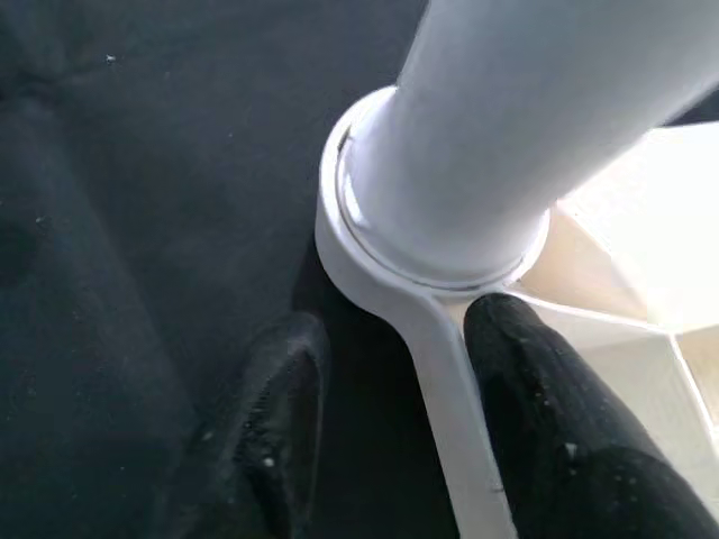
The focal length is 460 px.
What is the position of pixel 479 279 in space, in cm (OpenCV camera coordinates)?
(2.8, 0.3, 10.7)

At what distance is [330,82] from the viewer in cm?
17.9

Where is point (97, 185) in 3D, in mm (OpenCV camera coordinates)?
(-86, -26, 148)

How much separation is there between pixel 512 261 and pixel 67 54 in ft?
0.536

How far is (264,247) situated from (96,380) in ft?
0.207

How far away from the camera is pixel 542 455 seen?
0.062 m

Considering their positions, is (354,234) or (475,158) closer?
(475,158)

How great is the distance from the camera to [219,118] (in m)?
0.164

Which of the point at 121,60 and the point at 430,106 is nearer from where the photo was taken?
the point at 430,106

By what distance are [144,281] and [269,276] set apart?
0.038m

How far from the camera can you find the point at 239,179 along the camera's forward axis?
0.159 metres

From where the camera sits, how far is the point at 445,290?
0.354 feet

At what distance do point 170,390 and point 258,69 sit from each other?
0.120 meters

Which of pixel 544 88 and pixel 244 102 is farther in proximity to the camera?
pixel 244 102

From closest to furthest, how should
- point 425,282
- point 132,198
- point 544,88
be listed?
1. point 544,88
2. point 425,282
3. point 132,198

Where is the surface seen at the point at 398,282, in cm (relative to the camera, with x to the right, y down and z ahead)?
(0.9, 0.4, 10.9)

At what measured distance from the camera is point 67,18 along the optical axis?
162 mm

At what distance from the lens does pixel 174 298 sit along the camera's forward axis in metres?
0.142

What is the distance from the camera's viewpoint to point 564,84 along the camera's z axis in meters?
0.061

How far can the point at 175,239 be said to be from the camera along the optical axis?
148 millimetres

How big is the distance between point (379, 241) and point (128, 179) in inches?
3.73

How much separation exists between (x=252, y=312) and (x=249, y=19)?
11.8 centimetres

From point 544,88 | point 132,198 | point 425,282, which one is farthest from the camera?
point 132,198
